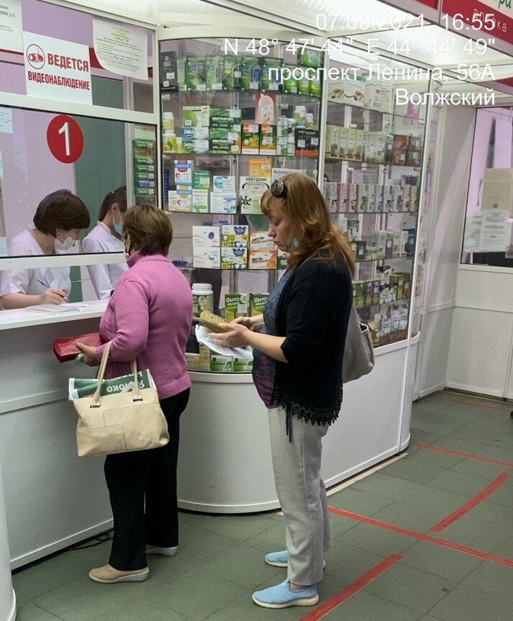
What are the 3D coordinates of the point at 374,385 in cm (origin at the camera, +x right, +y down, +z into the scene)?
(76, 48, 407)

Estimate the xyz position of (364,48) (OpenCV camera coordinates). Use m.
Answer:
(0.63, -1.52, 3.67)

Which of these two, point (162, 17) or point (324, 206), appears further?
point (162, 17)

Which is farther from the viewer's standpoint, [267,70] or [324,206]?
[267,70]

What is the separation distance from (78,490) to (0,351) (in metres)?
0.83

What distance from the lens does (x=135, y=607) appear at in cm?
264

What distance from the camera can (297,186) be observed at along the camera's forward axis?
2.35 m

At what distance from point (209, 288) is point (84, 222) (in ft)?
2.39

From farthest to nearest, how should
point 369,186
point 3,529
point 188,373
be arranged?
point 369,186 > point 188,373 > point 3,529

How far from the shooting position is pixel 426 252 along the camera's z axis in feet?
15.9

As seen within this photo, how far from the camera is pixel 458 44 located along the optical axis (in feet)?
12.3

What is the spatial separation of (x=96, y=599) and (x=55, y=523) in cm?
48

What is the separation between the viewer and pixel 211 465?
346 centimetres

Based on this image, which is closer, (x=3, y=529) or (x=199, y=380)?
(x=3, y=529)

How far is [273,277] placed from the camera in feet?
11.6

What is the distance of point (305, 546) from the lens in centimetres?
258

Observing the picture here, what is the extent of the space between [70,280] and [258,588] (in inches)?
74.0

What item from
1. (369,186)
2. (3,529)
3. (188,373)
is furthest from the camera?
(369,186)

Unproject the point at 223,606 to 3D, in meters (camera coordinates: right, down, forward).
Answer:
(-0.14, 1.25, 2.67)

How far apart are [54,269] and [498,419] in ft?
12.7

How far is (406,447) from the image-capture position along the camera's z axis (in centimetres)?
459

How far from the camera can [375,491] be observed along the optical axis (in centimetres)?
386

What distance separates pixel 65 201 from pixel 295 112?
51.1 inches
